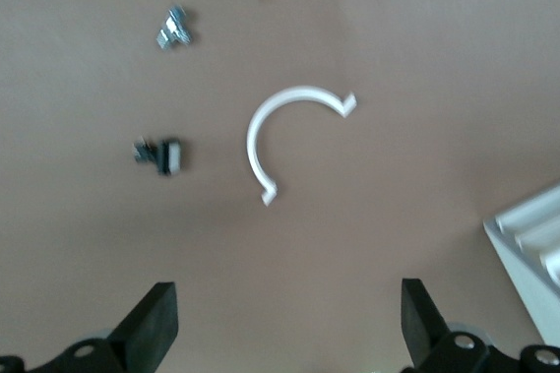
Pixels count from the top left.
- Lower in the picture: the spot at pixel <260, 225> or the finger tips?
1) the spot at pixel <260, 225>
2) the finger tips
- 2
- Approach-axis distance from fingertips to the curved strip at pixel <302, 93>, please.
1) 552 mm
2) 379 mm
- 2
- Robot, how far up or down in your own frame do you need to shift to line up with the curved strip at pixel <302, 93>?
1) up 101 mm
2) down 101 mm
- 1
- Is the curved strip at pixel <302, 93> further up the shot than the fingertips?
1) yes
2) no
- 1
